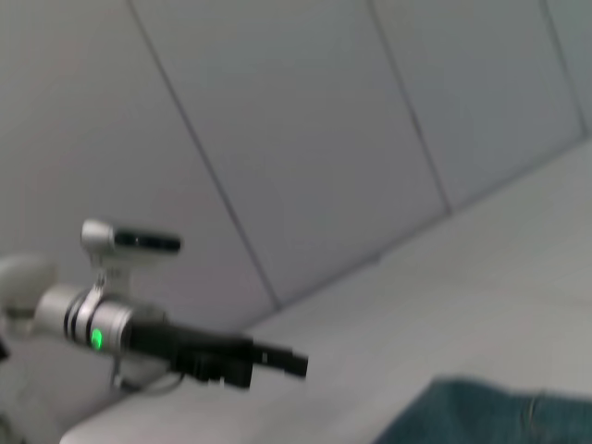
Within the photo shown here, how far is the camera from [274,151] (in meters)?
0.928

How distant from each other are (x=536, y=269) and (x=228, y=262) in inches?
18.27

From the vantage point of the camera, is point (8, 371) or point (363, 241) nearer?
point (363, 241)

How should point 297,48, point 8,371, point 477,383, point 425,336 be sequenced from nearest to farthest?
point 477,383
point 425,336
point 297,48
point 8,371

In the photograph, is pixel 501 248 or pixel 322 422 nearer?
pixel 322 422

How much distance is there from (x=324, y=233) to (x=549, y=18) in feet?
2.070

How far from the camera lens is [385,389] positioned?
60.3cm

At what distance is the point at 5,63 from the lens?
78.0cm

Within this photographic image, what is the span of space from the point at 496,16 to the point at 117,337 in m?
0.913

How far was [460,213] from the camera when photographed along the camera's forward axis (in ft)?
3.539

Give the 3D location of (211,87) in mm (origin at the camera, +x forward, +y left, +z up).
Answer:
(882, 142, 214)

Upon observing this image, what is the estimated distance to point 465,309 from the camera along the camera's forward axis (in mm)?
703

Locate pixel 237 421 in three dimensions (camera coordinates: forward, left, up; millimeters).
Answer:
(670, 77, -235)

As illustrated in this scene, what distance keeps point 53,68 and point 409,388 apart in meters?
0.644

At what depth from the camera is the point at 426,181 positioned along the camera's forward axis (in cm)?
104.8

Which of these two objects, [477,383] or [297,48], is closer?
[477,383]

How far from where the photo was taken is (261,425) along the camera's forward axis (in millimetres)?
640

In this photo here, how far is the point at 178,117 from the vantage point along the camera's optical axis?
0.867 metres

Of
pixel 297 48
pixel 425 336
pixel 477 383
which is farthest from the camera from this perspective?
pixel 297 48

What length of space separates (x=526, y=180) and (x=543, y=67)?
23.2cm

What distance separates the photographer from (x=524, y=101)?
1115mm

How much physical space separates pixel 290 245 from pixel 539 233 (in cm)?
39.1

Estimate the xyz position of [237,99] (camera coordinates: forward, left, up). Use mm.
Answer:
(899, 104, 199)
